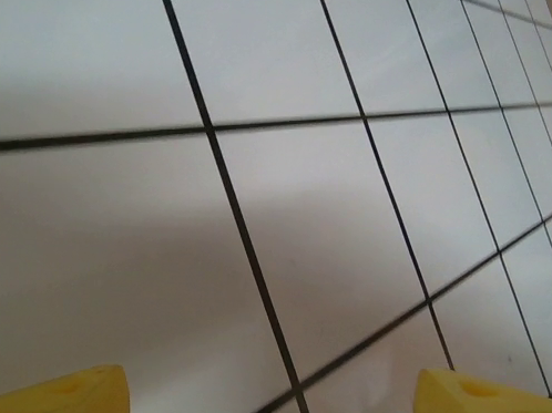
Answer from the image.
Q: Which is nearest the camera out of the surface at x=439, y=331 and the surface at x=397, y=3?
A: the surface at x=439, y=331
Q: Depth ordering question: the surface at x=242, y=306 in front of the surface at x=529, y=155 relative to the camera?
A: yep
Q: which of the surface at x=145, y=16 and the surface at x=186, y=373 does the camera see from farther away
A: the surface at x=145, y=16
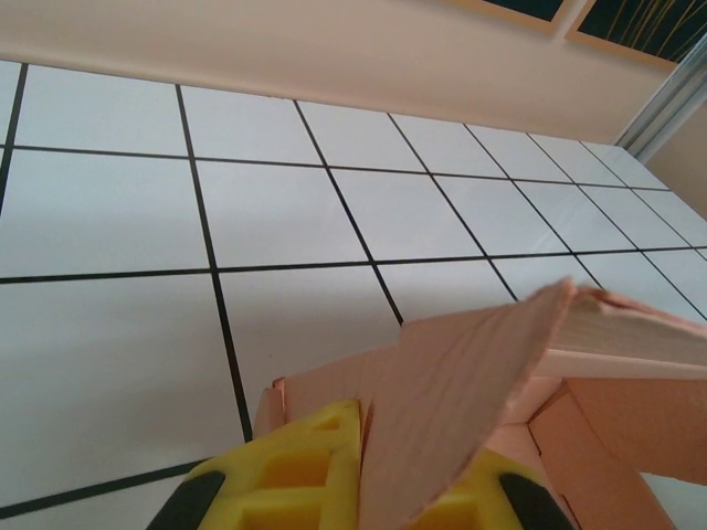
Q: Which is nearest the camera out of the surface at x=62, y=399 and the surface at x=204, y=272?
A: the surface at x=62, y=399
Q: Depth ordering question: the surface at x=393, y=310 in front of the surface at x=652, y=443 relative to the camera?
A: nope
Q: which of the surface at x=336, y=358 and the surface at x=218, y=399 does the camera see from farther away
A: the surface at x=336, y=358
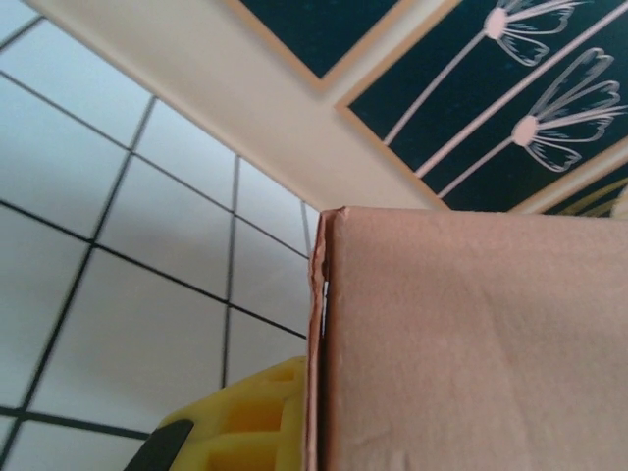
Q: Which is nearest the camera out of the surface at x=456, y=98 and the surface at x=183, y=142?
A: the surface at x=183, y=142
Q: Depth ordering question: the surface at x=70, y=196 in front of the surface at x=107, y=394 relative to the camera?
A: nope
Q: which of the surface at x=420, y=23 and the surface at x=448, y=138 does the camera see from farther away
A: the surface at x=448, y=138
